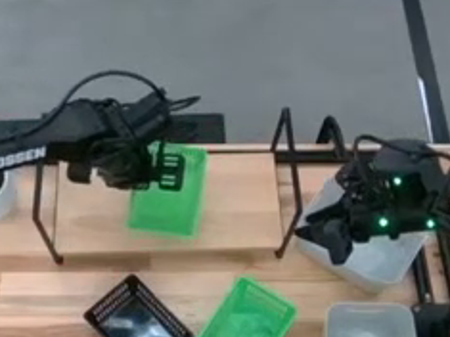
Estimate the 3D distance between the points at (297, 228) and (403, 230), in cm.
14.6
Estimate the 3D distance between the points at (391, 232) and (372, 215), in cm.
3.4
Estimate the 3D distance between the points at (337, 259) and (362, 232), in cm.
7.0
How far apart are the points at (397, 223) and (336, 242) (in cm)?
8.9
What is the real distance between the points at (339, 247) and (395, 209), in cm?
9.1
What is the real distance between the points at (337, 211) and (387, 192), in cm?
9.4
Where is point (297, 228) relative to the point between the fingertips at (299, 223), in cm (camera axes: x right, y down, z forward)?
-0.9, 0.9, -3.1
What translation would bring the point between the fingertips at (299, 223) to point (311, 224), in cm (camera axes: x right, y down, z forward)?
0.5, 0.5, -5.5
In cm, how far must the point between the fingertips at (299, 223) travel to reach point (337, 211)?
5.8
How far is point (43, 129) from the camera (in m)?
0.765
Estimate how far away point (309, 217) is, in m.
0.933
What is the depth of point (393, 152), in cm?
75.9
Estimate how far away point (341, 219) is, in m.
0.806
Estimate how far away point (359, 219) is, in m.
0.834
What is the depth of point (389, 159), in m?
0.754
